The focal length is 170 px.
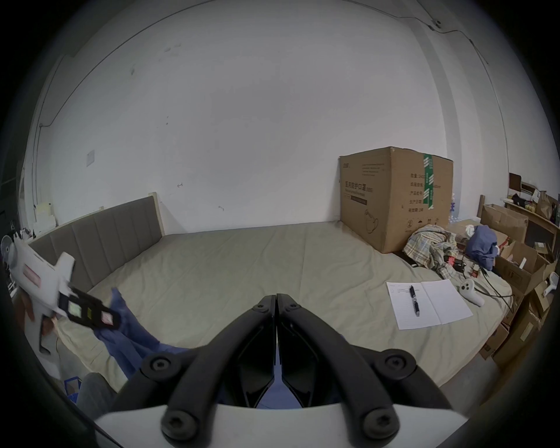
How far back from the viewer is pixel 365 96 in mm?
938

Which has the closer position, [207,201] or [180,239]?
[180,239]

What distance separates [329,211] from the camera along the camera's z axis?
1.250 meters

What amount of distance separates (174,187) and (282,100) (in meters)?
1.062

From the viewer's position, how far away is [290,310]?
8.2cm

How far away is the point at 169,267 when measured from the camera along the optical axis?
2.262ft

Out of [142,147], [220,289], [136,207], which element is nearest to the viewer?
[220,289]

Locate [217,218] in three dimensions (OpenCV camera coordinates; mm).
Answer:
(-484, -51, 1232)

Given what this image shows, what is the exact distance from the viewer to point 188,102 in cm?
94.7

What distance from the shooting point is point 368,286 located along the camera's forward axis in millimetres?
489

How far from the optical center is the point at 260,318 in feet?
0.245

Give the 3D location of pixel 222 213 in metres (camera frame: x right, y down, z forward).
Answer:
(-0.437, -0.086, 1.224)

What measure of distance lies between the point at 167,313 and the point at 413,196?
3.588ft

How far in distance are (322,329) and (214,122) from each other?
1.344 m

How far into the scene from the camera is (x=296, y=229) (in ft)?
3.677

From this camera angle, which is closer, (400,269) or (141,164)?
(400,269)

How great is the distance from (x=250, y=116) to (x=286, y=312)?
126.6 centimetres

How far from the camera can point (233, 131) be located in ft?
3.446

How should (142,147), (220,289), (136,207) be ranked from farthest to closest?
(142,147) → (136,207) → (220,289)

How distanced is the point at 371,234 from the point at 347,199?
0.367 m

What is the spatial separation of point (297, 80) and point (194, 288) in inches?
56.43

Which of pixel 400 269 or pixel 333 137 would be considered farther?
pixel 333 137

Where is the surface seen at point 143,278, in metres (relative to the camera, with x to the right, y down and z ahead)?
(-0.640, 0.253, 0.580)
